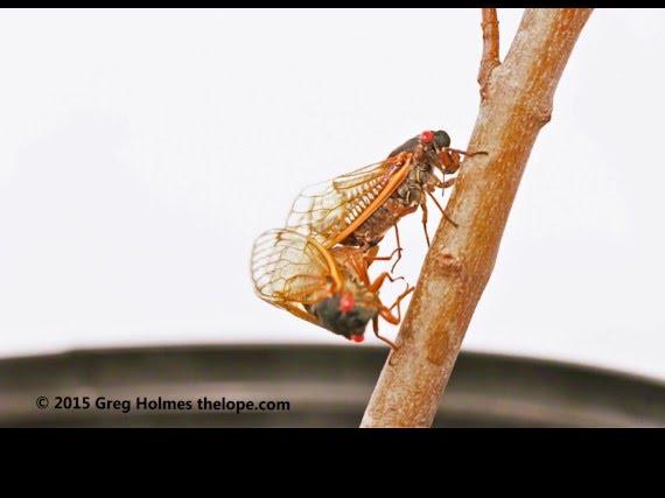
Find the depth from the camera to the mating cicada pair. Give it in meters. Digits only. 0.227
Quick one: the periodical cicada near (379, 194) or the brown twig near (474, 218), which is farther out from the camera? periodical cicada
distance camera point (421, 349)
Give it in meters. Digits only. 0.193
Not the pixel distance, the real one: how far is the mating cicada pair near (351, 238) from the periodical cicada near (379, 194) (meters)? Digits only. 0.010
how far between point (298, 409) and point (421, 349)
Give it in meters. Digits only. 0.068
